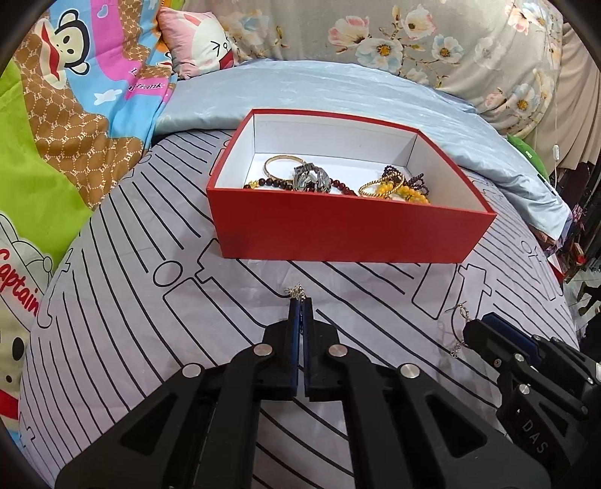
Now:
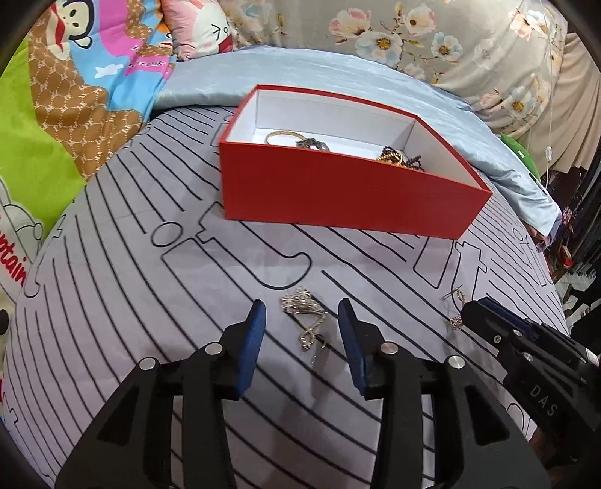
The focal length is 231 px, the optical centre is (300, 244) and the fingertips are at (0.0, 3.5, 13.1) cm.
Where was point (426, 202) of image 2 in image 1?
[427, 231]
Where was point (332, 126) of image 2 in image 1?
[332, 147]
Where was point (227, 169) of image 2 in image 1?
[218, 213]
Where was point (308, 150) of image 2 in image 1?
[297, 193]
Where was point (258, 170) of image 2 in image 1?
[249, 214]
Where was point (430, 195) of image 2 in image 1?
[431, 224]
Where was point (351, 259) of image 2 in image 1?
[346, 295]
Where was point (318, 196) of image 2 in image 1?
[312, 235]
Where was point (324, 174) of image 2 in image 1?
[316, 215]
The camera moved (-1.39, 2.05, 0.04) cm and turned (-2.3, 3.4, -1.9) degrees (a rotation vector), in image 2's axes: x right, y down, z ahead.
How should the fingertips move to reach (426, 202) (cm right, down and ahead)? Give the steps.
In image 1: (427, 231)
Lens distortion: too large to triangulate
Depth by eye ~ 16.0 cm
Right of the camera ~ 9.9 cm
Down from the camera ~ -3.2 cm
Offset = (right, down, depth) - fingertips = (9.9, -3.2, 16.0) - (0.0, 3.5, 13.1) = (9.9, -6.7, 2.9) cm
Is that point where the fingertips would close? no
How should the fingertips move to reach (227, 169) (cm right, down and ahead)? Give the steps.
In image 1: (218, 213)
Lens distortion: too large to triangulate
Depth by eye ~ 13.6 cm
Right of the camera ~ -4.6 cm
Down from the camera ~ -4.7 cm
Offset = (right, down, depth) - fingertips = (-4.6, -4.7, 13.6) - (0.0, 3.5, 13.1) = (-4.6, -8.2, 0.5) cm
Is that point where the fingertips would close? no
